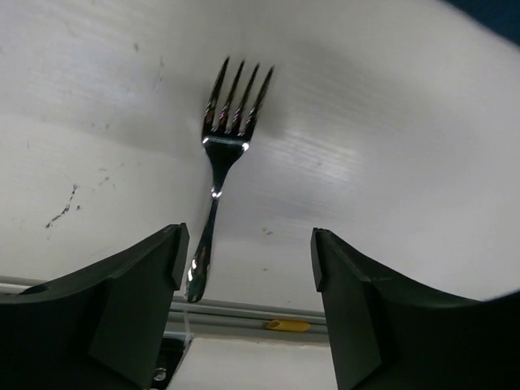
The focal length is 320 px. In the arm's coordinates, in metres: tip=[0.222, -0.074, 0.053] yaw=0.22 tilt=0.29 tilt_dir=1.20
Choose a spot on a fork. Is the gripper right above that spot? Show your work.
Fork: pixel (224, 142)
Spot straight below the gripper: (237, 179)
Gap right in the picture ≈ -0.006 m
Gap up in the picture ≈ 0.026 m
Picture right, in the arm's axes = (cos(yaw), sin(yaw)) = (cos(0.22), sin(0.22)) = (0.976, 0.218)
Picture up, in the arm's axes = (-sin(yaw), cos(yaw)) = (-0.218, 0.976)
Move = gap right · picture right + gap up · picture up = -0.006 · (0.976, 0.218) + 0.026 · (-0.218, 0.976) = (-0.012, 0.024) m
Target = tip + move = (0.222, -0.074) + (-0.012, 0.024) = (0.210, -0.050) m
Distance to move = √((-0.012)² + 0.024²) = 0.027 m
Lined up (within 0.02 m)? 0.027 ≥ 0.02, so no
